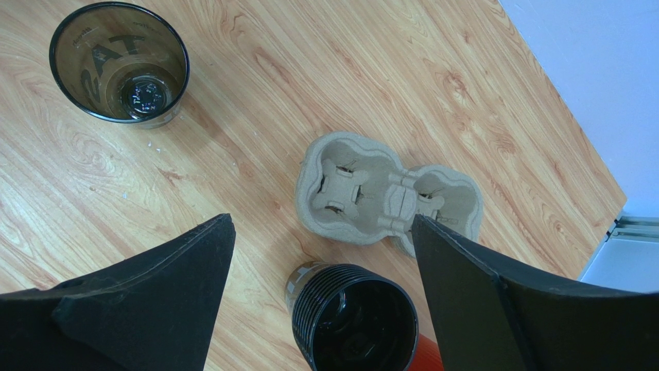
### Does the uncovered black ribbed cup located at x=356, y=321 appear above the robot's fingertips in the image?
No.

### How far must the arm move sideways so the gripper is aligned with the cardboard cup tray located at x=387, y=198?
The lateral shift required before the jaws line up with the cardboard cup tray located at x=387, y=198 is 6.4 centimeters right.

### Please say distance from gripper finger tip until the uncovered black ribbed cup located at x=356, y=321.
Distance from the claw tips to the uncovered black ribbed cup located at x=356, y=321 is estimated at 18.5 centimeters.

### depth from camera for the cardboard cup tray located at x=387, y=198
Seen from the camera, the cardboard cup tray located at x=387, y=198 lies at a depth of 34.1 centimeters.

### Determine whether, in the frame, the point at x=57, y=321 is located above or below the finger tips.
In the frame, the point at x=57, y=321 is below the finger tips.

